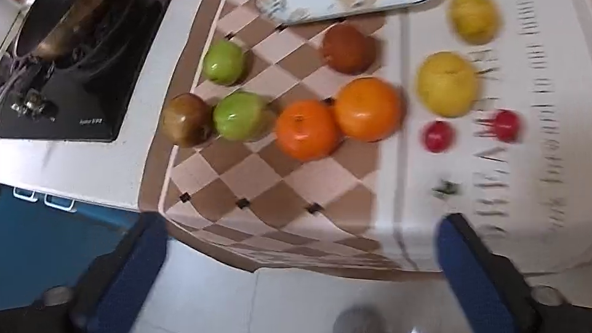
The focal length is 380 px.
<question>To get the lemon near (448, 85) over to the green fruit near (223, 60), would it have to go right or left in the image?</question>
<answer>Left.</answer>
<question>Is the green fruit near (223, 60) too wide to fit in a gripper that opens to 9 centimetres? Answer yes or no.</question>
<answer>No.</answer>
